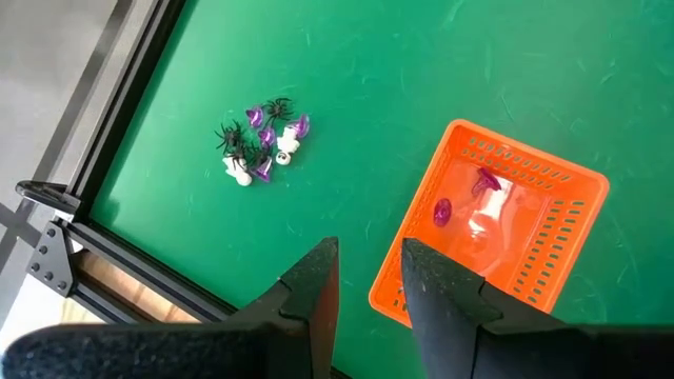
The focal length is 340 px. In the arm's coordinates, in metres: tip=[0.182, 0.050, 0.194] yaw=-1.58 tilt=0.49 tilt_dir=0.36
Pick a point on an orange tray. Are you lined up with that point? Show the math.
Orange tray: at (513, 237)
Spot straight below the gripper: (395, 238)
Error right in the image ≈ 0.098 m
Error up in the image ≈ 0.001 m
Image right, in the arm's axes = (cos(yaw), sin(yaw)) = (cos(-1.58), sin(-1.58)) = (-0.009, -1.000)
Image up, in the arm's axes = (-sin(yaw), cos(yaw)) = (1.000, -0.009)
Move = error right × image right + error up × image up = 0.098 × (-0.009, -1.000) + 0.001 × (1.000, -0.009) = (0.000, -0.098) m
Target = tip + move = (0.182, 0.050) + (0.000, -0.098) = (0.182, -0.048) m
Distance to move = √(0.000² + (-0.098)²) = 0.098 m
Lined up (within 0.02 m)? 0.098 ≥ 0.02, so no
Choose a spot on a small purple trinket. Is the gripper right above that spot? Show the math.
Small purple trinket: at (443, 205)
Spot straight below the gripper: (395, 238)
Error right in the image ≈ 0.043 m
Error up in the image ≈ 0.028 m
Image right, in the arm's axes = (cos(yaw), sin(yaw)) = (cos(-1.58), sin(-1.58)) = (-0.009, -1.000)
Image up, in the arm's axes = (-sin(yaw), cos(yaw)) = (1.000, -0.009)
Move = error right × image right + error up × image up = 0.043 × (-0.009, -1.000) + 0.028 × (1.000, -0.009) = (0.028, -0.043) m
Target = tip + move = (0.182, 0.050) + (0.028, -0.043) = (0.210, 0.007) m
Distance to move = √(0.028² + (-0.043)²) = 0.051 m
Lined up (within 0.02 m)? 0.051 ≥ 0.02, so no
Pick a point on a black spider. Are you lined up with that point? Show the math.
Black spider: at (277, 106)
Spot straight below the gripper: (395, 238)
Error right in the image ≈ -0.112 m
Error up in the image ≈ 0.129 m
Image right, in the arm's axes = (cos(yaw), sin(yaw)) = (cos(-1.58), sin(-1.58)) = (-0.009, -1.000)
Image up, in the arm's axes = (-sin(yaw), cos(yaw)) = (1.000, -0.009)
Move = error right × image right + error up × image up = -0.112 × (-0.009, -1.000) + 0.129 × (1.000, -0.009) = (0.130, 0.111) m
Target = tip + move = (0.182, 0.050) + (0.130, 0.111) = (0.312, 0.161) m
Distance to move = √(0.130² + 0.111²) = 0.171 m
Lined up (within 0.02 m)? 0.171 ≥ 0.02, so no
